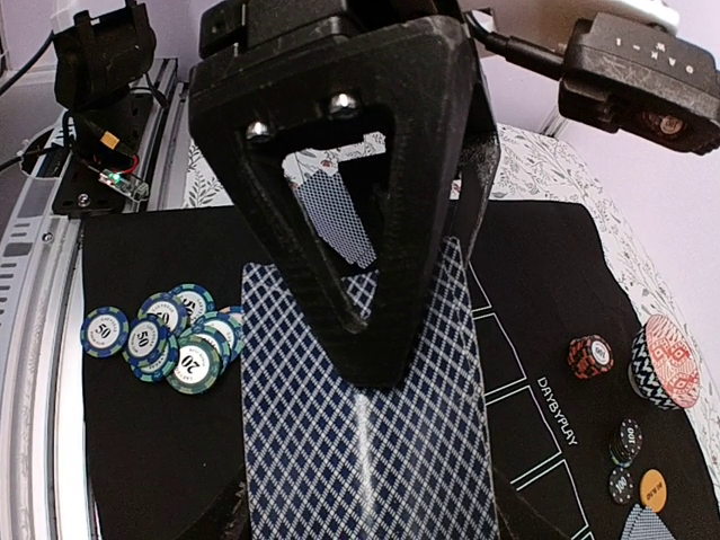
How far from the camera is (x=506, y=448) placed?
271mm

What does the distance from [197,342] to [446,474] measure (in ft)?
0.70

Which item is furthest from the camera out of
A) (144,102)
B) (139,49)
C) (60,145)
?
(144,102)

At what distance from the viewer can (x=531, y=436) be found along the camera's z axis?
28.2 cm

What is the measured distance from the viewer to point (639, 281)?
0.48m

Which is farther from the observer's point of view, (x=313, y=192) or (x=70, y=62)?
(x=313, y=192)

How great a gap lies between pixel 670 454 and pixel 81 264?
624 millimetres

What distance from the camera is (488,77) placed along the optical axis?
604mm

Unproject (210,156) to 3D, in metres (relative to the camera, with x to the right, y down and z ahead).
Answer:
(-0.035, -0.026, 0.082)

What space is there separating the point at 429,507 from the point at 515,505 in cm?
1.7

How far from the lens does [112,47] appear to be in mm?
221

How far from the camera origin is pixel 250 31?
73 mm

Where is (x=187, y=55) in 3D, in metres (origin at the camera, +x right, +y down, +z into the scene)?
(-0.254, -0.314, 0.465)

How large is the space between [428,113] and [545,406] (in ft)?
1.06

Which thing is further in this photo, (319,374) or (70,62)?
(70,62)

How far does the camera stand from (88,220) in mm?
257

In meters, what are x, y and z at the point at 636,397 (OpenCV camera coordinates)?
(0.312, 0.145, 0.340)

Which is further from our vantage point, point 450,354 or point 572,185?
point 572,185

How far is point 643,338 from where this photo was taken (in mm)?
324

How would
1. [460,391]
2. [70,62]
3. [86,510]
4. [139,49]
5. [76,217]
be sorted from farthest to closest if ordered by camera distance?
[76,217], [139,49], [70,62], [86,510], [460,391]

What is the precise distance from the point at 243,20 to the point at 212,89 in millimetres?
19

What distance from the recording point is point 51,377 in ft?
0.65

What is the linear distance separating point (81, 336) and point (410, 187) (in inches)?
10.31
